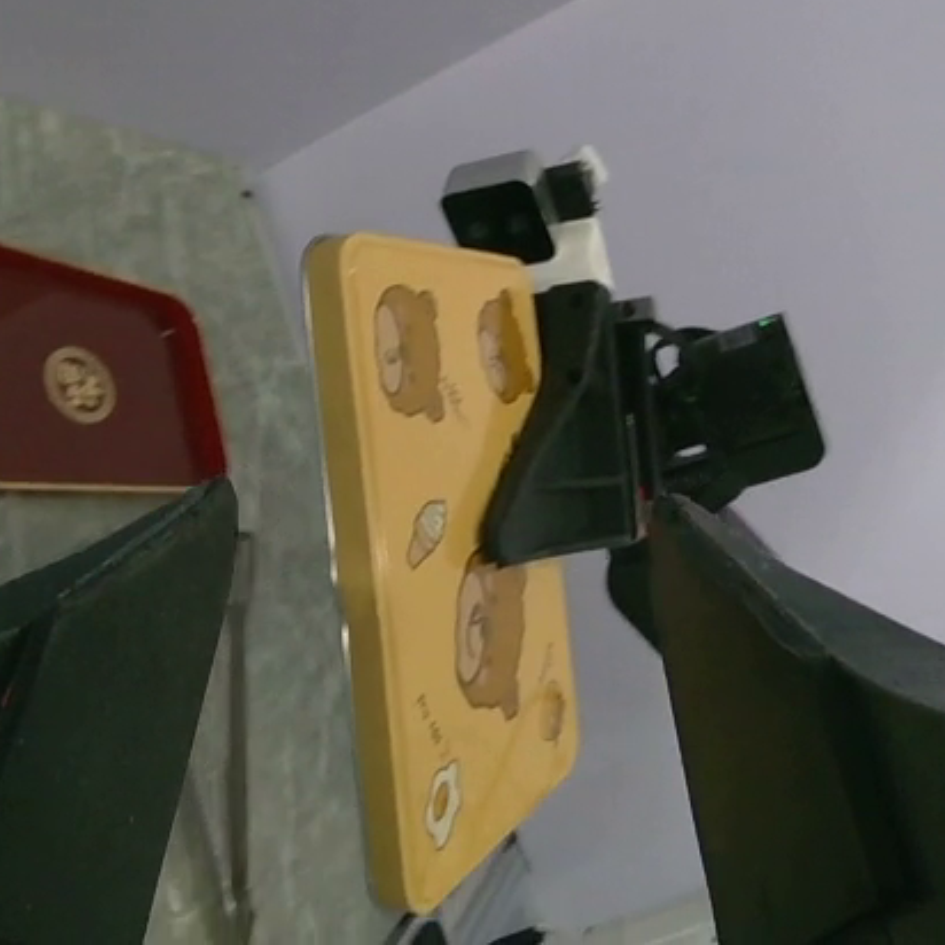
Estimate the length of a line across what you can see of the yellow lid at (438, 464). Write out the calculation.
True span ≈ 18.6 cm
Opposite edges: (414, 242), (481, 860)
Span in the image = √((481 - 414)² + (860 - 242)²) = 622 px
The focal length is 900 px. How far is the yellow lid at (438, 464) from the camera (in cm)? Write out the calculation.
Distance = focal length · true span / span in the image = 900 · 18.6 / 622 = 26.9 cm
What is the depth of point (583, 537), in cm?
31.5
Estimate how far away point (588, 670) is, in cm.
89.1
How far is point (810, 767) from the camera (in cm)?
7.9
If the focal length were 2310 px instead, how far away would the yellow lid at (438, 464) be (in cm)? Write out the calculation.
Distance = focal length · true span / span in the image = 2310 · 18.6 / 622 = 69.1 cm
